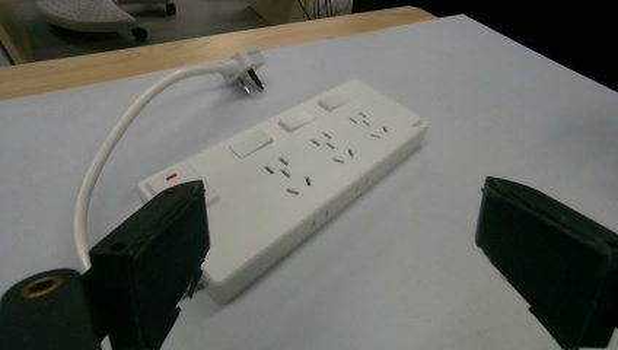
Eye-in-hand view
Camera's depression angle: 47°
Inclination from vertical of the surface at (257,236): 90°
